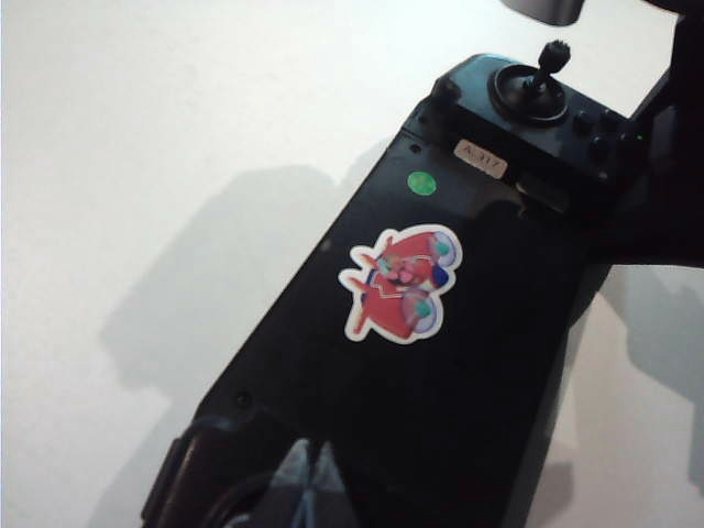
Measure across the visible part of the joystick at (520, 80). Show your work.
True size ≈ 2.6 cm
Opposite edges: (493, 78), (559, 83)
Apparent size = sqrt((559 - 493)^2 + (83 - 78)^2) = 66 px
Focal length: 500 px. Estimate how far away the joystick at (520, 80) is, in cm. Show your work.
Distance from the camera = focal length * true size / apparent size = 500 * 2.6 / 66 = 19.7 cm
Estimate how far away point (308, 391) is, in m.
0.131
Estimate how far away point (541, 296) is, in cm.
16.2
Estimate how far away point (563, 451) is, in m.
0.175
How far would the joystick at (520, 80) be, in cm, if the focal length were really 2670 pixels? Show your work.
Distance from the camera = focal length * true size / apparent size = 2670 * 2.6 / 66 = 105.2 cm
